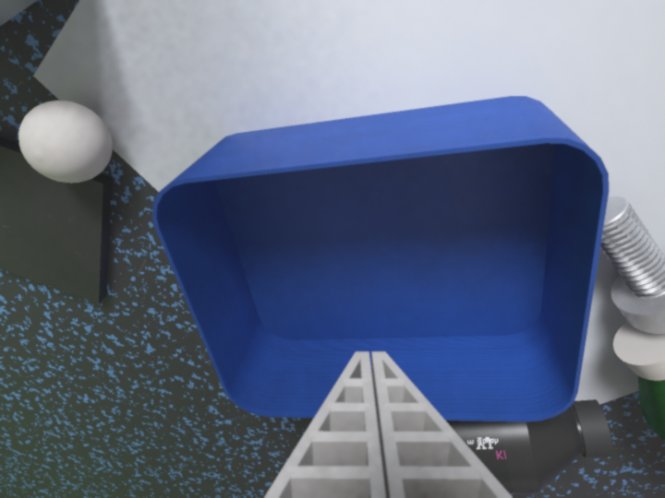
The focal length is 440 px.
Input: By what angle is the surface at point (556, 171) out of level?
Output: Roughly 88°
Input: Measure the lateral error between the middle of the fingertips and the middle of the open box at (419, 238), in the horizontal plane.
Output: Roughly 8 mm
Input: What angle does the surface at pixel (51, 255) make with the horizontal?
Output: Roughly 0°
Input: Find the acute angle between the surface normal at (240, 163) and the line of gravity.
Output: Roughly 90°
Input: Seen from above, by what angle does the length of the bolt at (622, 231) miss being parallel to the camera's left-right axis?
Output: Roughly 47°
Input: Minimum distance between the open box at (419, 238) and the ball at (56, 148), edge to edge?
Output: Roughly 46 mm
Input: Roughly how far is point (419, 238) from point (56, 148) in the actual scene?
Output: Roughly 182 mm
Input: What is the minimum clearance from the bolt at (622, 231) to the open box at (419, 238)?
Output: Roughly 8 mm
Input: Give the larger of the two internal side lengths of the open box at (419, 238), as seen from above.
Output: Roughly 170 mm
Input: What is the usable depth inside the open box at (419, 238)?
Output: Roughly 59 mm
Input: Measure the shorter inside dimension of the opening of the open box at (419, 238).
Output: Roughly 138 mm
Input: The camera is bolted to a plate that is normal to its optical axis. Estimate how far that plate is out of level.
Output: Roughly 33°
